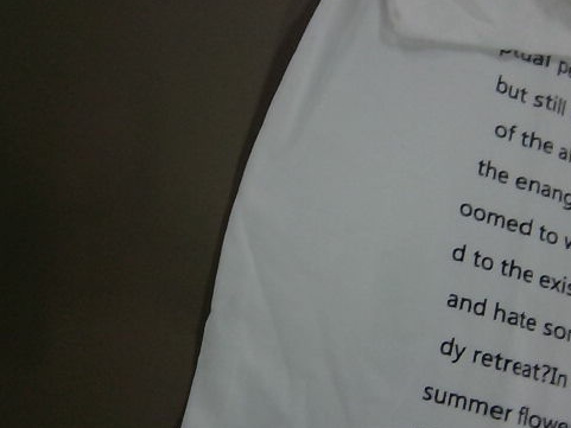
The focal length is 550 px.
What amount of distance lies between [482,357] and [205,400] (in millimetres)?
131

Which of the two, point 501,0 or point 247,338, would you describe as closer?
point 247,338

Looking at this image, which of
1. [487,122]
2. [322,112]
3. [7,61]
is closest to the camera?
[7,61]

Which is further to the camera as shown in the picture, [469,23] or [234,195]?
[469,23]

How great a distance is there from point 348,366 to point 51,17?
198mm

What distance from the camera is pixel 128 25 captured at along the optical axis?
237mm

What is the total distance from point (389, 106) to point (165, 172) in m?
0.110

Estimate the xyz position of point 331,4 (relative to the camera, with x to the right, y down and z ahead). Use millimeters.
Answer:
(21, -97, 258)

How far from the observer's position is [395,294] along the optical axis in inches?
10.08

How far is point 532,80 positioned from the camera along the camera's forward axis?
0.288 m

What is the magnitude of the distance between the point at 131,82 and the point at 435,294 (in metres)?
0.167

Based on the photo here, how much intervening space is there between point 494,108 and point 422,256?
0.279ft

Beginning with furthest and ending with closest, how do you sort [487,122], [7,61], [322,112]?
[487,122] → [322,112] → [7,61]

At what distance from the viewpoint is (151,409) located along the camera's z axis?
0.225 metres

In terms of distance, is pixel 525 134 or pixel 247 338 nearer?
pixel 247 338

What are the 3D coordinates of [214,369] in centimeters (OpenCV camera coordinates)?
(-3.0, 6.6, 23.2)

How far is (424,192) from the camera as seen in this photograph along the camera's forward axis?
26.5 centimetres

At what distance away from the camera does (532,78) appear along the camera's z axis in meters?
0.288

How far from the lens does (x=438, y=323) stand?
26.0 cm

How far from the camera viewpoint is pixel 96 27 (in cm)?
23.4

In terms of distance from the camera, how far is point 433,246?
263 mm

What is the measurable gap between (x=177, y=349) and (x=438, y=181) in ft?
0.472

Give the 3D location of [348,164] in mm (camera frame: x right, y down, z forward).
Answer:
(29, -23, 257)
